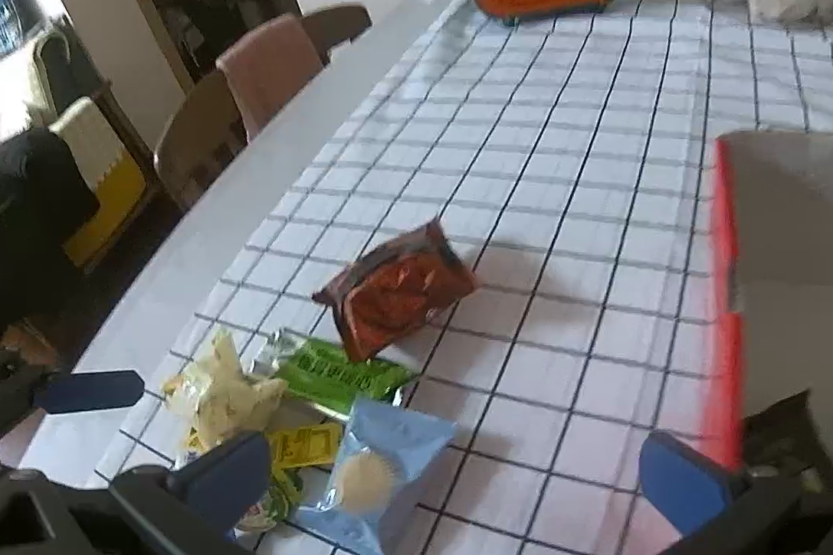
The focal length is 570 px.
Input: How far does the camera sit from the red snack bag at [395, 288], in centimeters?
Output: Roughly 34 cm from the viewpoint.
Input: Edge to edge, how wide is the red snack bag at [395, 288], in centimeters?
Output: Around 6 cm, I'd say.
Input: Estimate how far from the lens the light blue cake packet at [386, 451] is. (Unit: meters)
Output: Its depth is about 0.29 m.
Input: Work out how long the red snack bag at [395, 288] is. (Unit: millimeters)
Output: close to 85 mm
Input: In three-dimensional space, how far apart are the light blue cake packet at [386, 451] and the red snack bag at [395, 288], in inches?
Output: Around 4 in, point to point.
